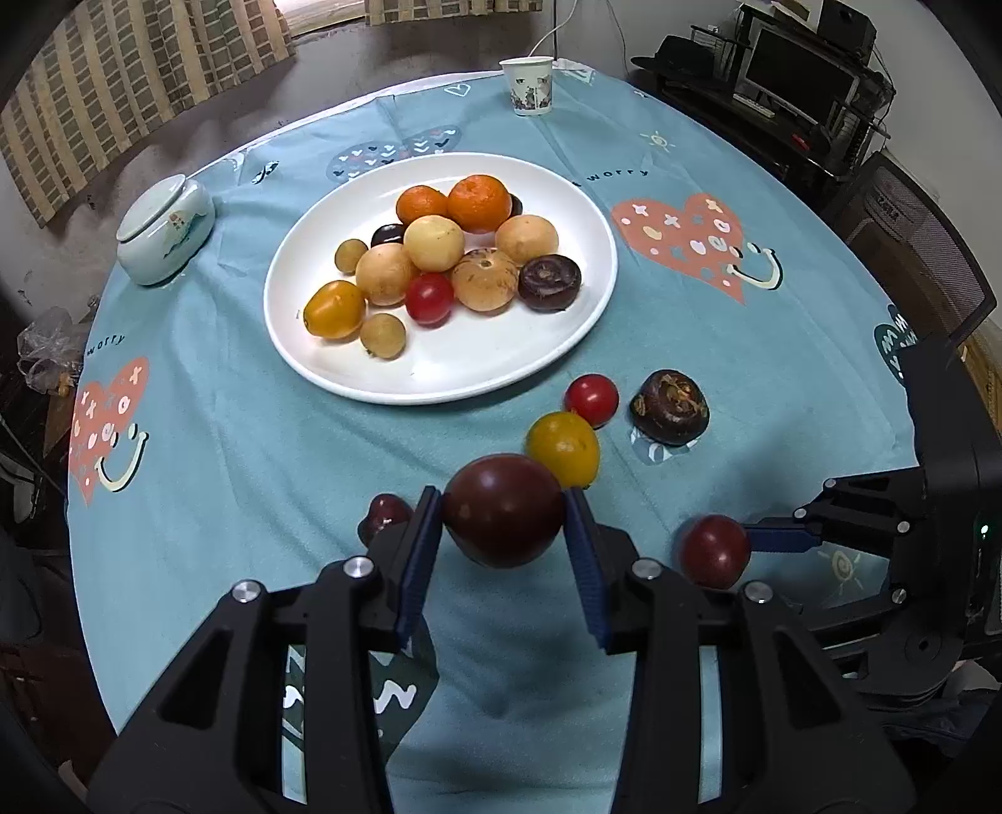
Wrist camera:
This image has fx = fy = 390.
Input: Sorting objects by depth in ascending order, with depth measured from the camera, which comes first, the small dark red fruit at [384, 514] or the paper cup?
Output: The small dark red fruit
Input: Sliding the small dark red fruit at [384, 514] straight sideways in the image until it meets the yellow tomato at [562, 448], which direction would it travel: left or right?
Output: Right
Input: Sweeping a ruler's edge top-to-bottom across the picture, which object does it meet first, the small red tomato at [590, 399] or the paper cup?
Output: The paper cup
